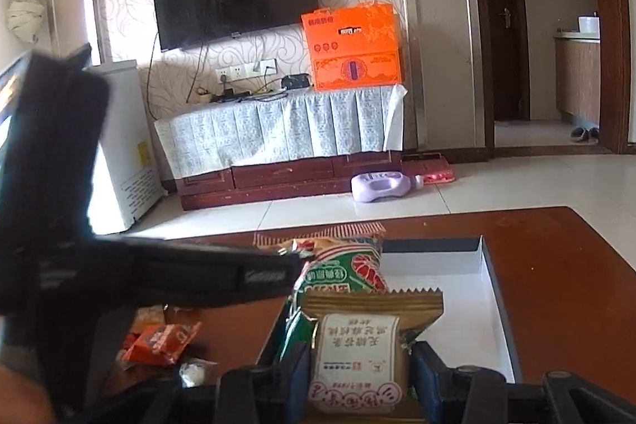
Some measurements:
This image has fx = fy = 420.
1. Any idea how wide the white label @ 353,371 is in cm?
About 2.3 centimetres
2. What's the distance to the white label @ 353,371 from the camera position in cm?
About 11.4 centimetres
